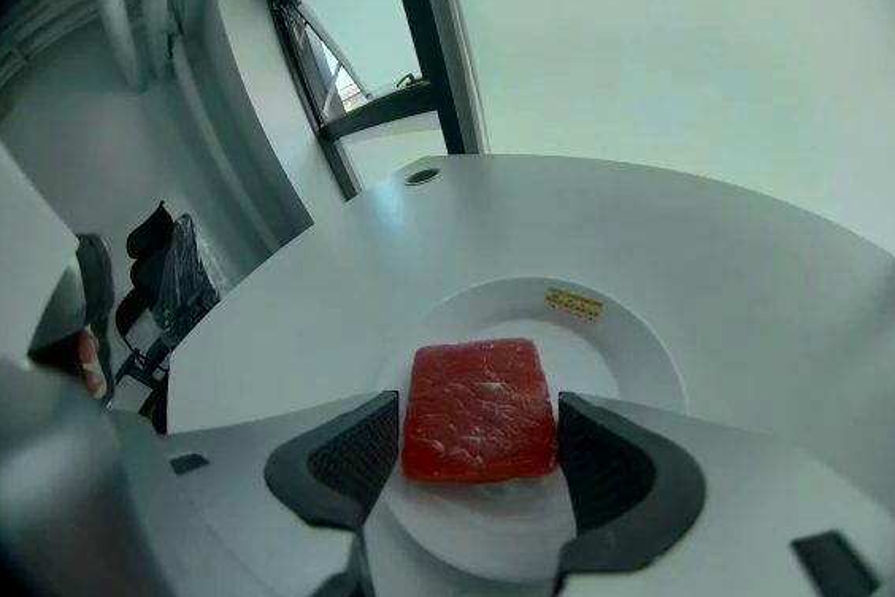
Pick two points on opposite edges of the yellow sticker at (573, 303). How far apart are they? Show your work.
Actual span ≈ 3.4 cm
Endpoints: (546, 295), (600, 311)
Apparent span = √((600 − 546)² + (311 − 295)²) = 56 px
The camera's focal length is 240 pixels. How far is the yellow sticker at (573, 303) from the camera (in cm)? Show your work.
Depth = focal length × actual span / apparent span = 240 × 3.4 / 56 = 14.6 cm
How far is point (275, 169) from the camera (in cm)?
107.5
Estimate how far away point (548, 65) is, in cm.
50.5
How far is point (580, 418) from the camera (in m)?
0.069
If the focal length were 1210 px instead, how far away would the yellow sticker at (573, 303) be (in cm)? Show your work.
Depth = focal length × actual span / apparent span = 1210 × 3.4 / 56 = 73.5 cm
